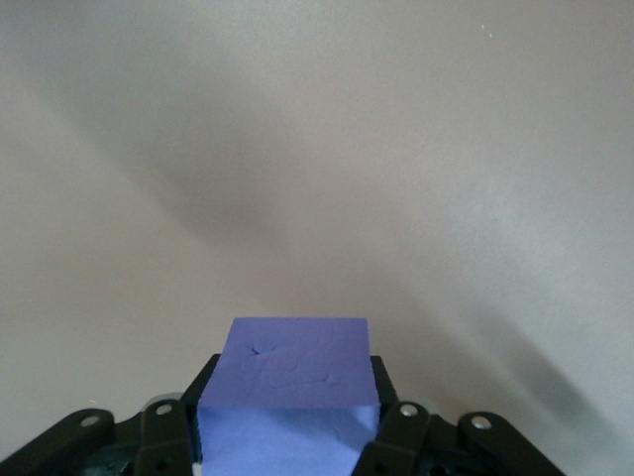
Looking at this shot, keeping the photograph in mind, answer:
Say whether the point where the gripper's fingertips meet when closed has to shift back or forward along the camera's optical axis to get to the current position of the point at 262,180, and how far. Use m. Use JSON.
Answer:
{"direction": "forward", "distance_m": 0.139}

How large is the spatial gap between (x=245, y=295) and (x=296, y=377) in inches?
8.73

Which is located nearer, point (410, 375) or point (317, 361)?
point (317, 361)

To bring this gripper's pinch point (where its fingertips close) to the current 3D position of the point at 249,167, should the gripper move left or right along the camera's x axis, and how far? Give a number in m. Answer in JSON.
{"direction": "left", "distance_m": 0.045}

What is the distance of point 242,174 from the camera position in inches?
11.90

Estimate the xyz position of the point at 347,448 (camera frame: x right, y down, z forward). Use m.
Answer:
(0.008, 0.063, 0.116)

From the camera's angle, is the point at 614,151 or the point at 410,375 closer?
the point at 614,151

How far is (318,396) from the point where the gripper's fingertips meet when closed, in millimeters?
50

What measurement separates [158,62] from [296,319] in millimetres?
228

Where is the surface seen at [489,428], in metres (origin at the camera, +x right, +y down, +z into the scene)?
(0.046, 0.050, 0.102)

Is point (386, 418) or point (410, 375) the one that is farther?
point (410, 375)

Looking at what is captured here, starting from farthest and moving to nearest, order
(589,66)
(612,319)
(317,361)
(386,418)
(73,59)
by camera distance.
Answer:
1. (612,319)
2. (73,59)
3. (589,66)
4. (317,361)
5. (386,418)

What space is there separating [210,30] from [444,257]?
0.808ft

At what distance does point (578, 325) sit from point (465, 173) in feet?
0.57

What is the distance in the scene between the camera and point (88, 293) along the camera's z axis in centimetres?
34.9

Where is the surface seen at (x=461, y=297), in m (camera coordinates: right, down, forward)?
(0.120, 0.047, 0.327)

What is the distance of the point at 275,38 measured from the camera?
26.8cm

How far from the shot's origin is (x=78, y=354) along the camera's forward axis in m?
0.38

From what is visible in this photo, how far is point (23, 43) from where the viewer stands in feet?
0.92

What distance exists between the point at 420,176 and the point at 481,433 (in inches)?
8.69

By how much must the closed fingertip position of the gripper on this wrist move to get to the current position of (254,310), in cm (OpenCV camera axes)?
(-4.9, -0.1, 18.1)

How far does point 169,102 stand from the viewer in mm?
287

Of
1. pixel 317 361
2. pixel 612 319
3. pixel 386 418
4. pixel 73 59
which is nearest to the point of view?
pixel 386 418

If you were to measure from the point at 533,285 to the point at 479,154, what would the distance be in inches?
4.80

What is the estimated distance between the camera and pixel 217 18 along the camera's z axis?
0.872 feet

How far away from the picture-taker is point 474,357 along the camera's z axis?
0.35 m

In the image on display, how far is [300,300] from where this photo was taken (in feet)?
1.11
